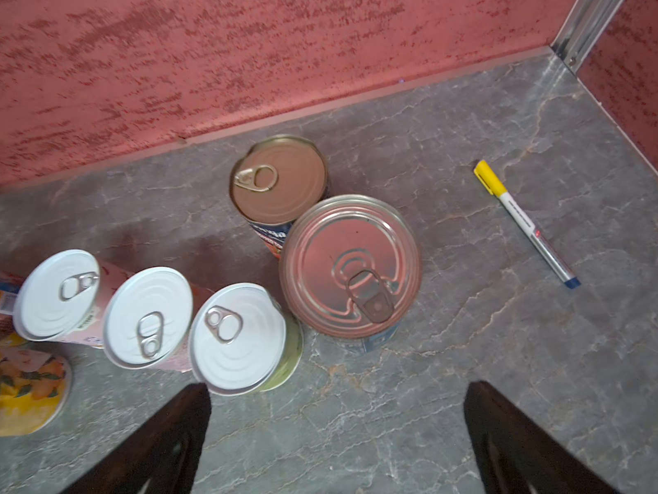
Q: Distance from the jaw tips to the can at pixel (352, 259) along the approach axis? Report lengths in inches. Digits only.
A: 3.4
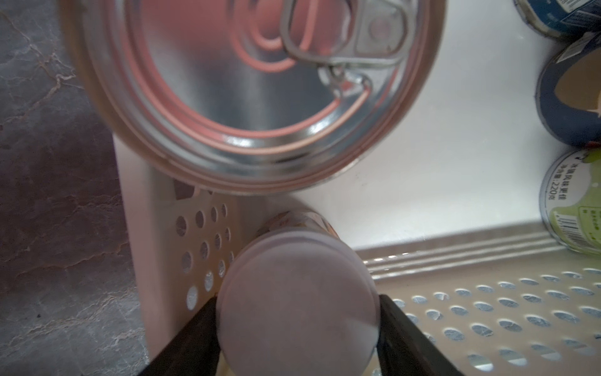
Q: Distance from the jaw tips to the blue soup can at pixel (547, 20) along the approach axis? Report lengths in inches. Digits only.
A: 4.6
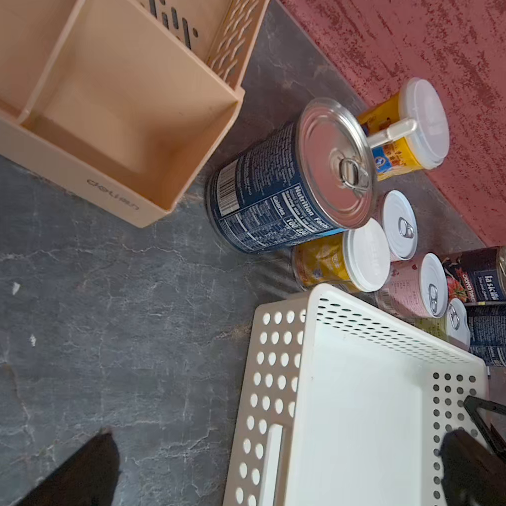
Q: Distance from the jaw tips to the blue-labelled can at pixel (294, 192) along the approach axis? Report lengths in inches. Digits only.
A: 5.8
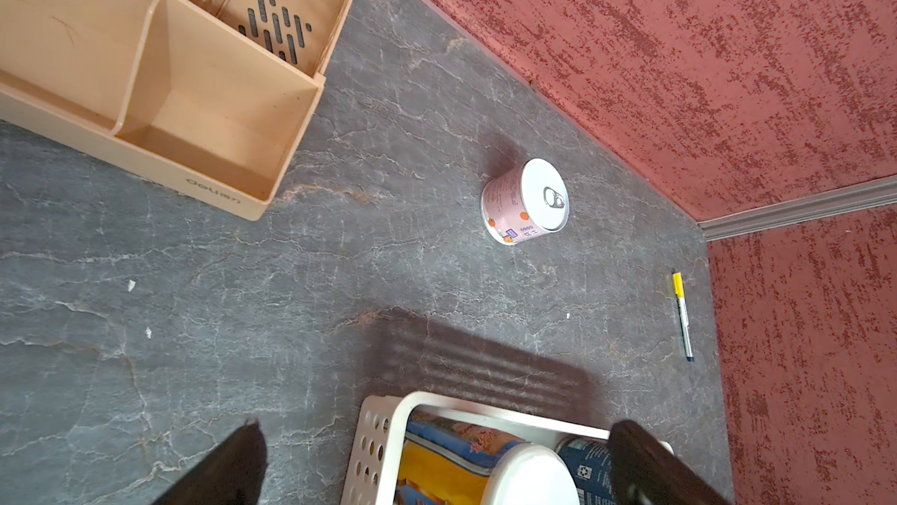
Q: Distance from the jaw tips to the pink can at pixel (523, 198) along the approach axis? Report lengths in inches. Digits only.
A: 10.7
